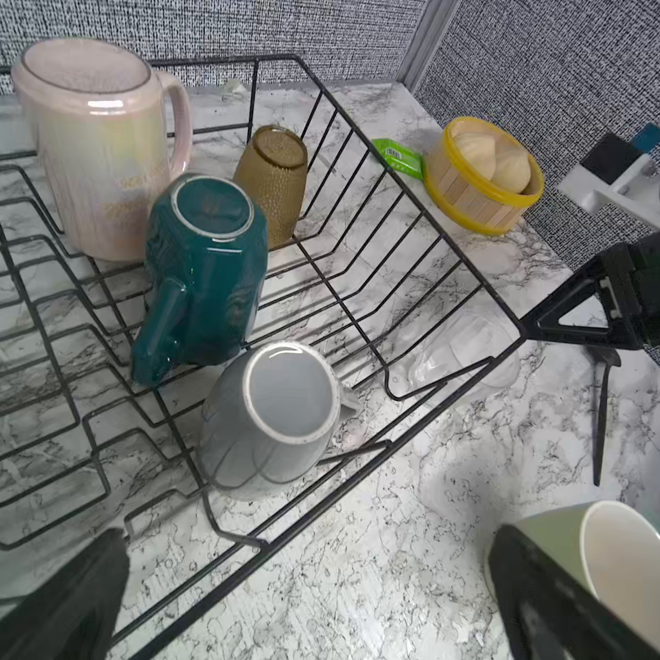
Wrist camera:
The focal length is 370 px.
Q1. The gripper needs to line up with the dark teal mug at [208, 232]; what side-to-side move does that take?
A1. Left 0.05 m

Q2. Along the hand's own axes, what displacement gets it to the tall pale pink mug at [90, 92]?
A2. Left 0.12 m, up 0.11 m and forward 0.19 m

Q3. my fingertips and the dish rack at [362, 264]: how far apart?
A3. 0.35 m

Q4. how far up or down should you move the gripper, in its own frame, to line up on the dark teal mug at [208, 232]?
A4. Up 0.04 m

